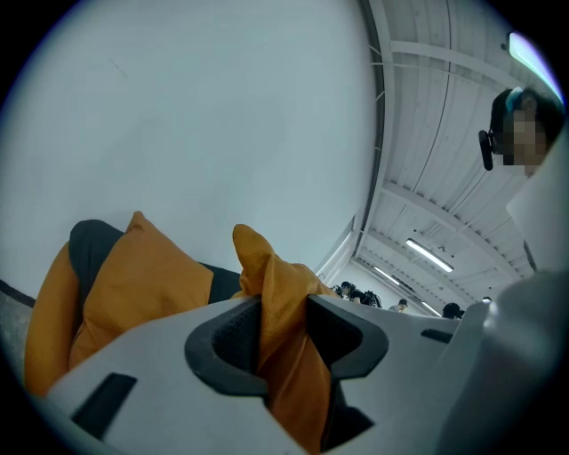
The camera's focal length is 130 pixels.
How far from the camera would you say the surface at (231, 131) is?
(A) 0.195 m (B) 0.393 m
(B) 0.393 m
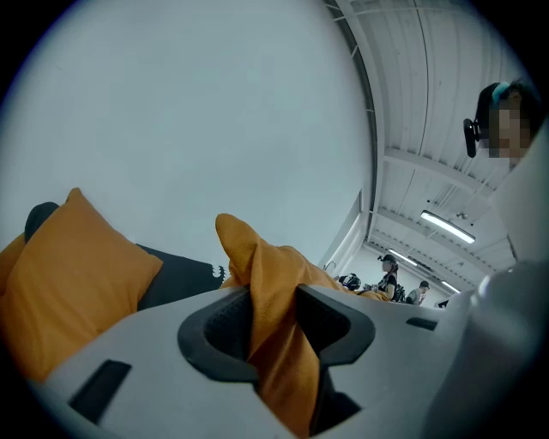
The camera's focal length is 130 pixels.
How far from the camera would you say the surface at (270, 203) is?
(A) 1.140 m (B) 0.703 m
(B) 0.703 m
